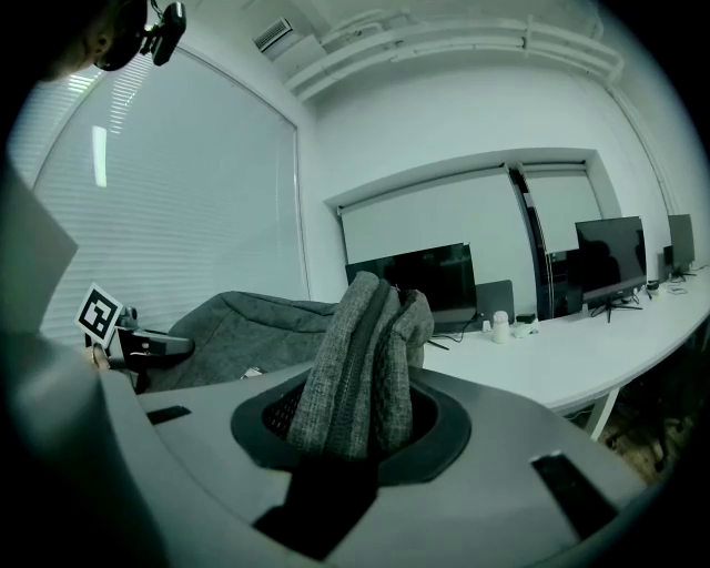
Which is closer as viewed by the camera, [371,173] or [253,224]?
[253,224]

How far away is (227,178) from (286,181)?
397 mm

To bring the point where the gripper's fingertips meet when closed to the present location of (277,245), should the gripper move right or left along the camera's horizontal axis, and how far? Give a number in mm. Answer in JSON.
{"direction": "left", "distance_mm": 385}

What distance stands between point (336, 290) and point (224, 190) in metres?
0.893

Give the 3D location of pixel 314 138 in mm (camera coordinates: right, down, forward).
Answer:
(-348, -1244, 1175)

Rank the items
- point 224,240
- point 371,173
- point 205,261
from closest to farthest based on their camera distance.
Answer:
point 205,261, point 224,240, point 371,173

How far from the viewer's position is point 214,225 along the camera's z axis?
1.689 ft

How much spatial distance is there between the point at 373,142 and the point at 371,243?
0.748 meters

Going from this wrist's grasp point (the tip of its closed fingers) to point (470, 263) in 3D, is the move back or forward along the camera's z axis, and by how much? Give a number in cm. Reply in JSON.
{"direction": "forward", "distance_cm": 53.9}

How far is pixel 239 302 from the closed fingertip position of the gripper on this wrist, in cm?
28.5

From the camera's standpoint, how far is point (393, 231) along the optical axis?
1.137 metres

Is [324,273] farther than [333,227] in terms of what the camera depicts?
No

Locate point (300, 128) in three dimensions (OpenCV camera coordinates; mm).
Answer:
(-422, -1186, 996)

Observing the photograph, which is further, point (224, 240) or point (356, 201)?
point (356, 201)

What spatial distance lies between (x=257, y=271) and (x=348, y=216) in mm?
843

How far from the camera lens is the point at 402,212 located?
3.614ft

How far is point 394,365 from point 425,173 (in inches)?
48.57

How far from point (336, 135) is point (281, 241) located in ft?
3.456

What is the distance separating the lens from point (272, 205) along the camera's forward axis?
790 mm

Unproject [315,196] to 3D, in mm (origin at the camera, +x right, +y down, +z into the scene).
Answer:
(-279, -604, 1111)

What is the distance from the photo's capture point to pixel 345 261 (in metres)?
1.400

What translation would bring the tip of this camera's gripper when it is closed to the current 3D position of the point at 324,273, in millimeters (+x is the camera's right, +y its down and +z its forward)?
(-193, -105, 991)

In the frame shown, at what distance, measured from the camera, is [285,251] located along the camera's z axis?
0.848 meters

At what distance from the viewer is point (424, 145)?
2.813 feet

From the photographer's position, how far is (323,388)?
0.065 metres

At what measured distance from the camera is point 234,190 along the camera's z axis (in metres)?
0.593

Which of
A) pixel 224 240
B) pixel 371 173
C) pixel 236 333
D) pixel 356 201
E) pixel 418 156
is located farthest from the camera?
pixel 356 201
